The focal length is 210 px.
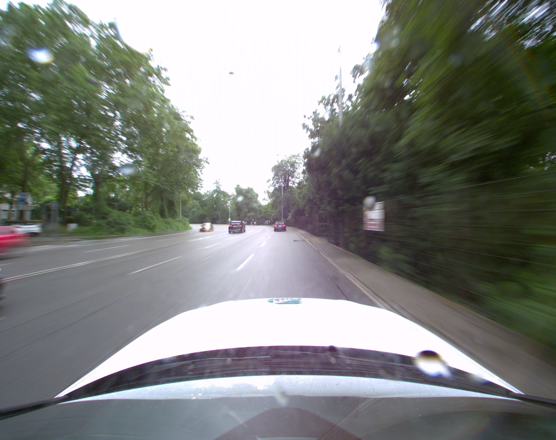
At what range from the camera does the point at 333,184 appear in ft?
26.6

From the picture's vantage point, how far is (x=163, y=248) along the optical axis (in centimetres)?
1187

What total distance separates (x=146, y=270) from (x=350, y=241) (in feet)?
25.1

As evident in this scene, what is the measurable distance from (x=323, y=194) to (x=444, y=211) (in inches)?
291

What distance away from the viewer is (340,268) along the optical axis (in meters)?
6.07

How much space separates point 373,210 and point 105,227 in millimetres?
29532

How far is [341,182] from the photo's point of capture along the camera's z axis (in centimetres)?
816

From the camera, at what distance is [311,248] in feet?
36.8

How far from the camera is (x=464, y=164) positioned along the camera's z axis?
6.02 m

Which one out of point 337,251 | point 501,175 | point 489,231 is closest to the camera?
point 489,231

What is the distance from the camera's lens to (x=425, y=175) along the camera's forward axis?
636cm

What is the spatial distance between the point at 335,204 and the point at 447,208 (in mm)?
5619

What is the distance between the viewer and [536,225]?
7.66 feet

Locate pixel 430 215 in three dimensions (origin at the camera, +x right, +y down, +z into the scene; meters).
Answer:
(3.70, -0.09, 5.17)

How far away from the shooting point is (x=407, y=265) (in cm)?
601

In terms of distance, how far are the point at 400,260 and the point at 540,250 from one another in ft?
13.5

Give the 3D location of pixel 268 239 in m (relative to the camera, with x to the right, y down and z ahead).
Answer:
(-1.05, 1.66, 16.75)

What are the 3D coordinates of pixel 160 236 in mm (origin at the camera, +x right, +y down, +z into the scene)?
(-13107, 1913, 22516)

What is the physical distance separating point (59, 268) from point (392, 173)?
11606 mm

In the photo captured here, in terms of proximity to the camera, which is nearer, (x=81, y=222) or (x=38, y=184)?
(x=81, y=222)

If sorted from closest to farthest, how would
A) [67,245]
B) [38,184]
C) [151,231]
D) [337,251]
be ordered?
[337,251], [67,245], [151,231], [38,184]

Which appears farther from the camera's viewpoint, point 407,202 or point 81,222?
point 81,222

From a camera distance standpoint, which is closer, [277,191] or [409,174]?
[409,174]
